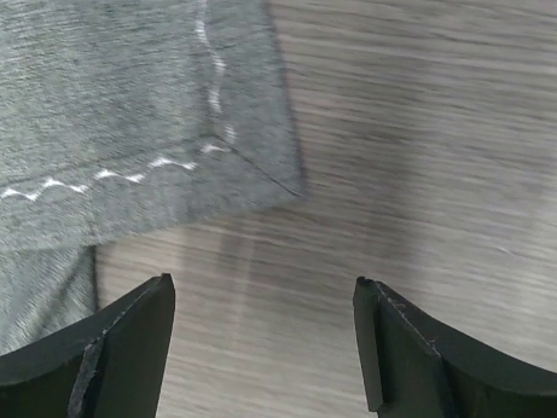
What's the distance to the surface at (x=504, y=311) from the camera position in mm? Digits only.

152

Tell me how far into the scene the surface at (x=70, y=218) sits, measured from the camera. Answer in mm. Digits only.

178

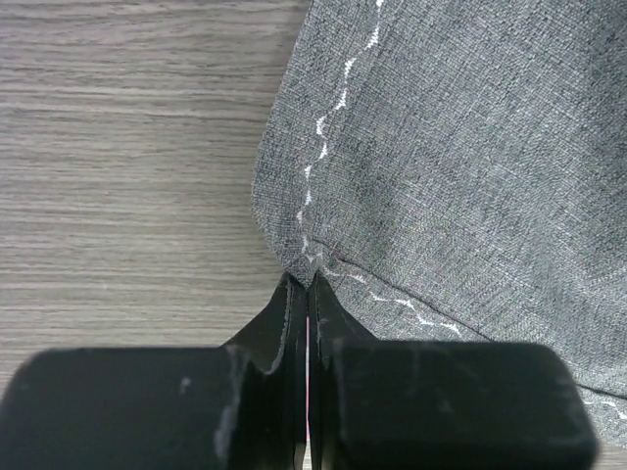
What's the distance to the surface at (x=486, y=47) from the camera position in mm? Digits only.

121

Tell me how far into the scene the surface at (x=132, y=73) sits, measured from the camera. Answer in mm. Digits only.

125

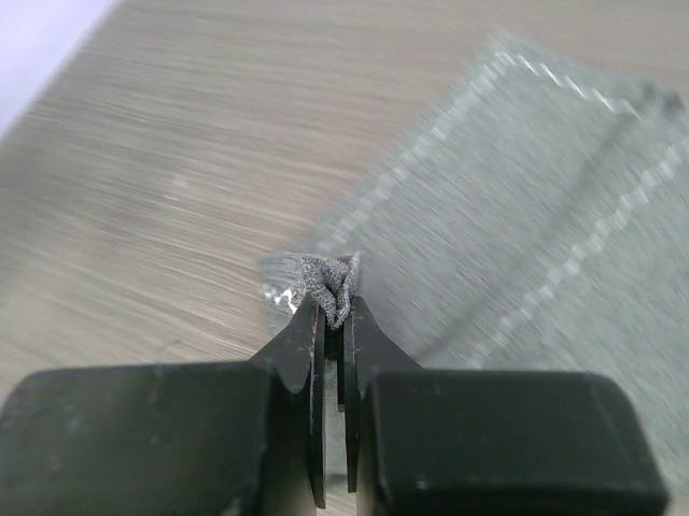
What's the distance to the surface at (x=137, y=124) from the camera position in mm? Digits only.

410

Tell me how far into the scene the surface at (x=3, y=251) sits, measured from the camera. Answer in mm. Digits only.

373

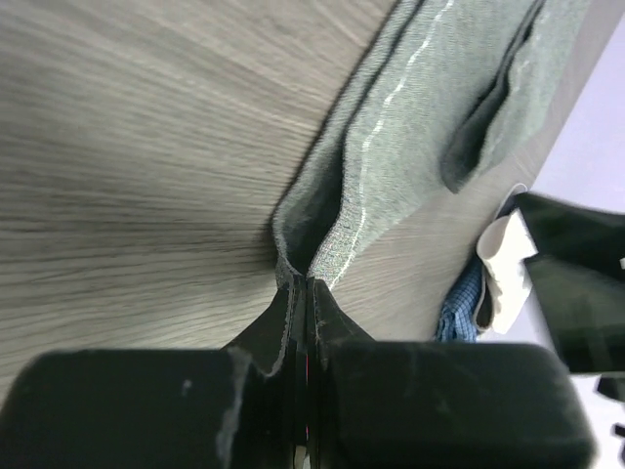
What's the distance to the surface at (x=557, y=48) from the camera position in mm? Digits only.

334

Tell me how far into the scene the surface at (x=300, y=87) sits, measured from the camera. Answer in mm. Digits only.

131

